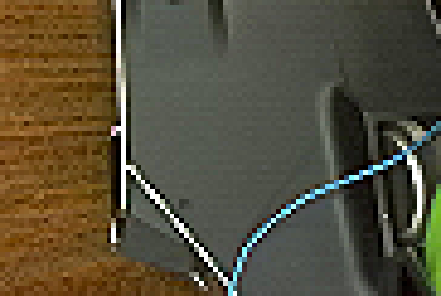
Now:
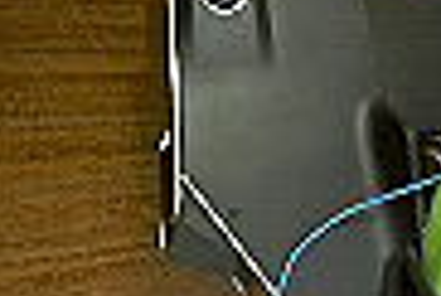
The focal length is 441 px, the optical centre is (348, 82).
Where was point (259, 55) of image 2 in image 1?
[212, 42]
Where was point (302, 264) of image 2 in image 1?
[259, 252]
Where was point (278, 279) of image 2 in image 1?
[233, 268]
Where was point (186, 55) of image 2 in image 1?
[133, 42]
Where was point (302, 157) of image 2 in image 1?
[259, 144]
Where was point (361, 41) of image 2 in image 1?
[320, 25]
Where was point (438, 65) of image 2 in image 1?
[403, 51]
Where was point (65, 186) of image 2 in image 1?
[16, 186]
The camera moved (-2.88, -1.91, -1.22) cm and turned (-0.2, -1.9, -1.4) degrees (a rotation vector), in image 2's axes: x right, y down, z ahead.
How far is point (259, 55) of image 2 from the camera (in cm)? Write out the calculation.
Match in image 1: (212, 42)
Lens distortion: small
Corrected for the turn = (212, 42) rotated by (0.2, 1.9, 1.4) degrees = (229, 38)
Disparity in x = 229 - 259 = -30 px
Pixels from centre = 229 - 348 = -119 px
Depth = (focal length * move right - pixels from centre * move ahead) / disparity = (441 * (-2.88) - (-119) * (-1.22)) / (-30) = (-1270.08 - 145.18) / (-30) = -1415.26 / (-30) = 47.2 cm
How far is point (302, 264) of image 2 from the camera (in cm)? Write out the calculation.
Match in image 1: (259, 252)
Lens distortion: small
Corrected for the turn = (259, 252) rotated by (0.2, 1.9, 1.4) degrees = (270, 247)
Disparity in x = 270 - 302 = -32 px
Pixels from centre = 270 - 348 = -78 px
Depth = (focal length * move right - pixels from centre * move ahead) / disparity = (441 * (-2.88) - (-78) * (-1.22)) / (-32) = (-1270.08 - 95.16) / (-32) = -1365.24 / (-32) = 42.7 cm
